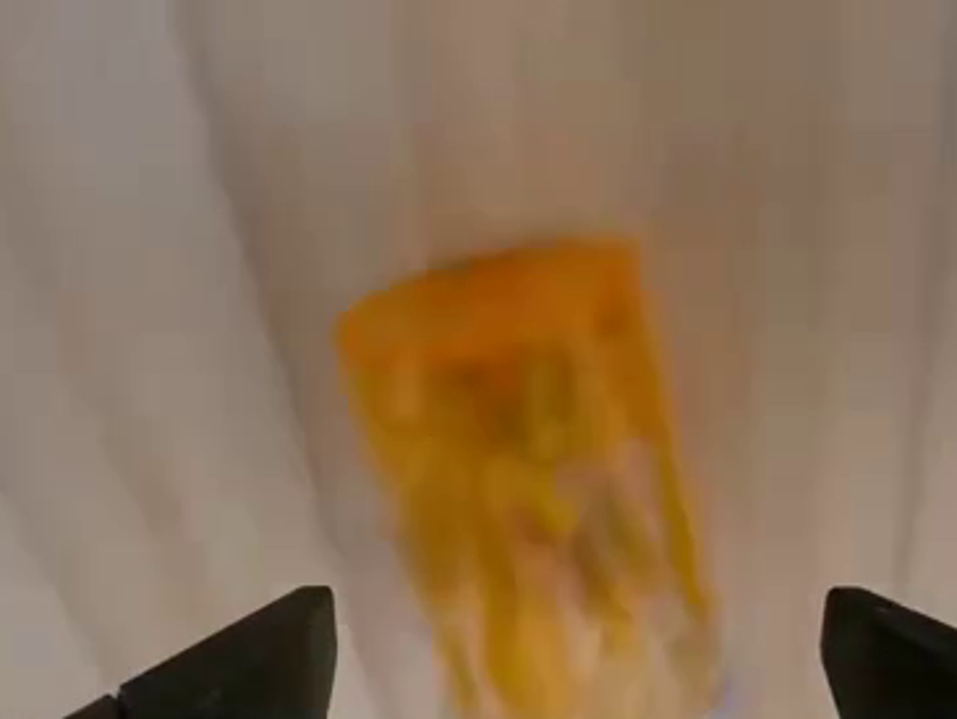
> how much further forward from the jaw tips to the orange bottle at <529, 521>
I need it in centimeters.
2.3cm
